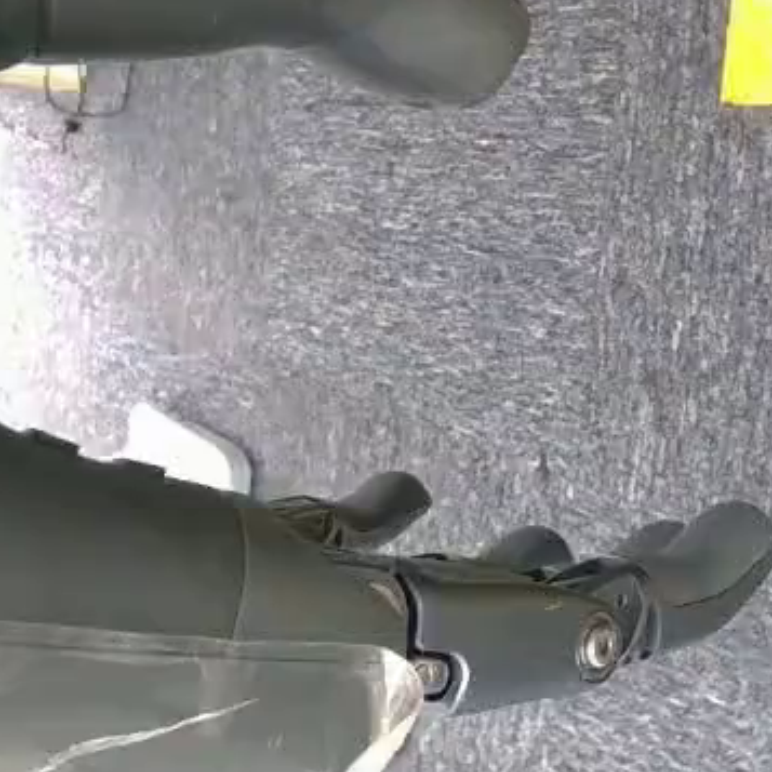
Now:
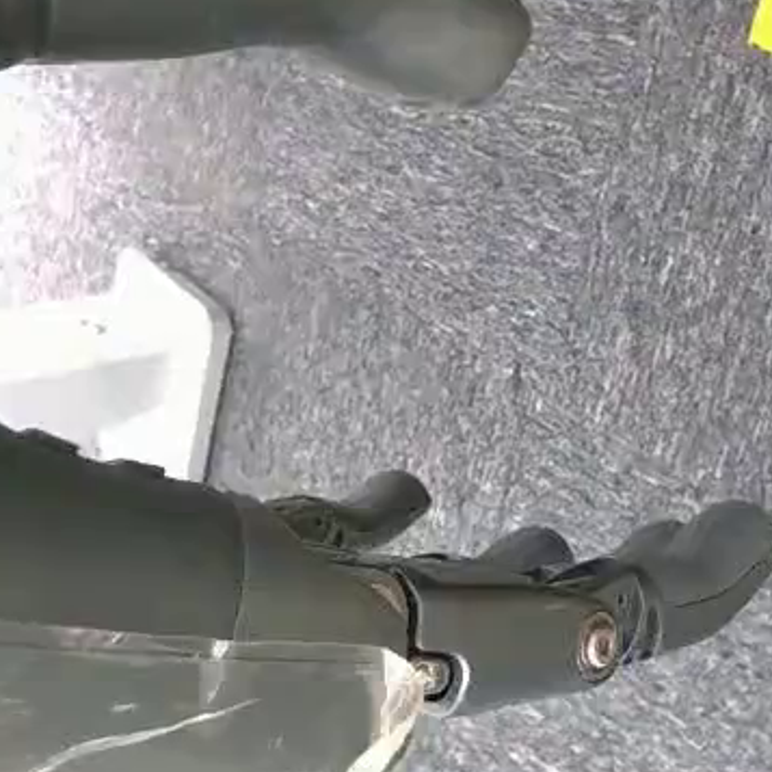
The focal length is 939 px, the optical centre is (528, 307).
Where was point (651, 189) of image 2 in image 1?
[649, 257]
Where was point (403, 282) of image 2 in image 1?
[416, 391]
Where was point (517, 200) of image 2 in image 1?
[519, 291]
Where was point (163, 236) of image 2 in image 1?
[172, 387]
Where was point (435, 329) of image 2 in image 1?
[455, 434]
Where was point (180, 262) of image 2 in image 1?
[191, 411]
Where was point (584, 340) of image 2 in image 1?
[607, 419]
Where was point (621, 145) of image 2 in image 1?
[613, 220]
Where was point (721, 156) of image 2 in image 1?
[713, 213]
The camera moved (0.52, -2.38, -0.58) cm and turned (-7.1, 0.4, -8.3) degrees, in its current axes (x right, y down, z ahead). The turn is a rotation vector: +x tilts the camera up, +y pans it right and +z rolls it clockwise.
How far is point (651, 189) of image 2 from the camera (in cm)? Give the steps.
In image 1: (649, 257)
Lens distortion: small
With the camera's turn undone = (649, 257) rotated by (7.1, -0.4, 8.3) degrees = (658, 157)
Disparity in y = 157 - 189 = -32 px
Pixels from centre = 157 - 307 = -150 px
Depth = (focal length * move down - pixels from centre * move ahead) / disparity = (939 * (-2.38) - (-150) * (-0.58)) / (-32) = (-2234.82 - 87) / (-32) = -2321.82 / (-32) = 72.6 cm
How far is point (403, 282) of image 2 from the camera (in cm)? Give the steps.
In image 1: (416, 391)
Lens distortion: small
With the camera's turn undone = (416, 391) rotated by (7.1, -0.4, 8.3) degrees = (407, 257)
Disparity in y = 257 - 282 = -25 px
Pixels from centre = 257 - 307 = -50 px
Depth = (focal length * move down - pixels from centre * move ahead) / disparity = (939 * (-2.38) - (-50) * (-0.58)) / (-25) = (-2234.82 - 29) / (-25) = -2263.82 / (-25) = 90.6 cm
